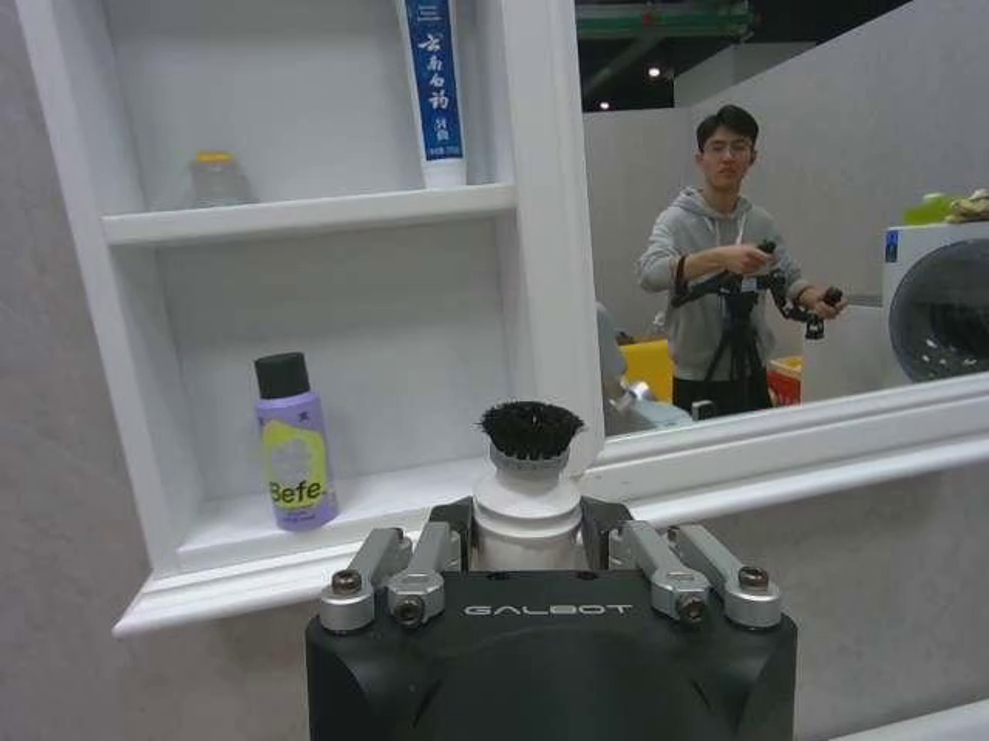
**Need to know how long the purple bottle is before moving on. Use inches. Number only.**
4.4

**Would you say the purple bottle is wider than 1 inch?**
yep

